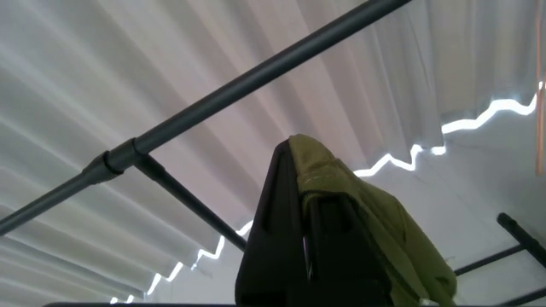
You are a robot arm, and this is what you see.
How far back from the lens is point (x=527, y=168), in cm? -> Roughly 116 centimetres
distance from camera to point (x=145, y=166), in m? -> Roughly 0.39 metres
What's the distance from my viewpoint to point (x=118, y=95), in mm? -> Roughly 977 millimetres
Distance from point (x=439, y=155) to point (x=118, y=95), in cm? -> Roughly 148 centimetres
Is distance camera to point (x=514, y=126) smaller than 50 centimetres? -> No
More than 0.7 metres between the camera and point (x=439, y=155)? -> Yes
